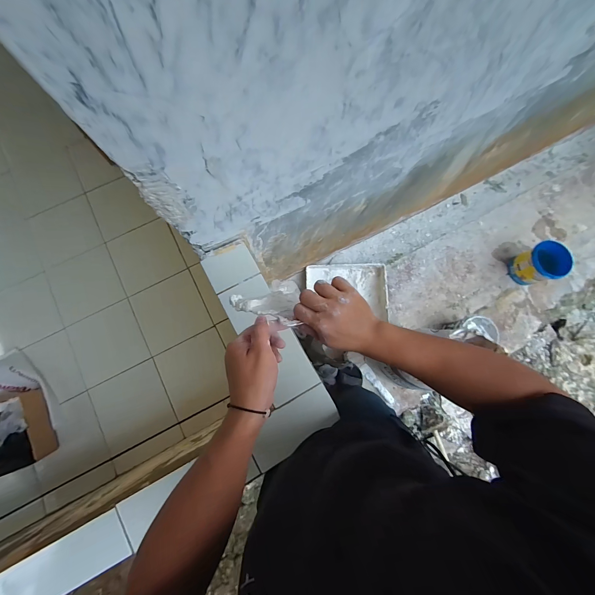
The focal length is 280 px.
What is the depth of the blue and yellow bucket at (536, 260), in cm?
123.0
